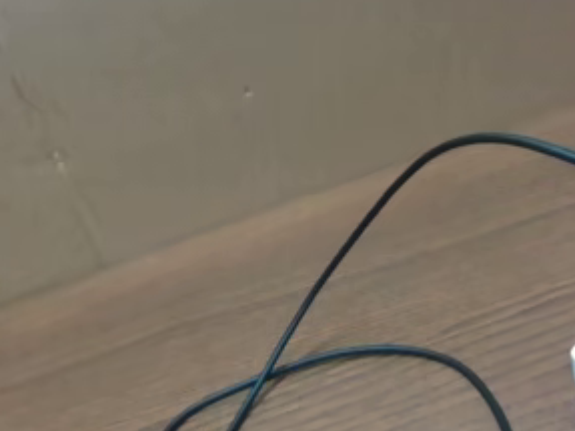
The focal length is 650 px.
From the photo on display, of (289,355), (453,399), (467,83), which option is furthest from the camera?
(467,83)

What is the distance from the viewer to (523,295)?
406 mm

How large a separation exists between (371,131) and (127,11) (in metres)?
0.247

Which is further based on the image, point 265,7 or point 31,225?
point 31,225

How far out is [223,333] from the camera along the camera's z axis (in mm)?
472

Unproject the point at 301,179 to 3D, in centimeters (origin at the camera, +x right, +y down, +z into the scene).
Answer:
(1.2, -3.4, 63.1)

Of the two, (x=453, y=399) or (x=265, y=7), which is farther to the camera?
(x=265, y=7)

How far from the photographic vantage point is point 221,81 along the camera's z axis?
58.9 cm

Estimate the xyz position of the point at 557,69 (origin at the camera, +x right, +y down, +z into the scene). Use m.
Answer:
(0.242, -0.132, 0.613)

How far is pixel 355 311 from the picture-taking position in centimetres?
44.4

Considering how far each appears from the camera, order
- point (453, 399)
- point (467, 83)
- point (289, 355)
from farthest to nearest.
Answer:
1. point (467, 83)
2. point (289, 355)
3. point (453, 399)

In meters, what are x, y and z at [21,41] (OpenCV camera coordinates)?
(-0.237, -0.155, 0.560)

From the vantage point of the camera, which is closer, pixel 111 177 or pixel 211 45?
pixel 211 45

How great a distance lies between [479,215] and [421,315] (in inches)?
4.70

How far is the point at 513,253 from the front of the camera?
1.463 feet

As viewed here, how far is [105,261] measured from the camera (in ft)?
2.118

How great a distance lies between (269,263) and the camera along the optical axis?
54.1cm

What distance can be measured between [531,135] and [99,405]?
42.8 centimetres

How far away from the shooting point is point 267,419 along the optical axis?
14.81 inches

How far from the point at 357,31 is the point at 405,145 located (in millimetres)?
117

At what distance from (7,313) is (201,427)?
329 millimetres

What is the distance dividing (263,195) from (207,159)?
6.5cm

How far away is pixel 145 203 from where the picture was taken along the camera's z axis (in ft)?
2.055
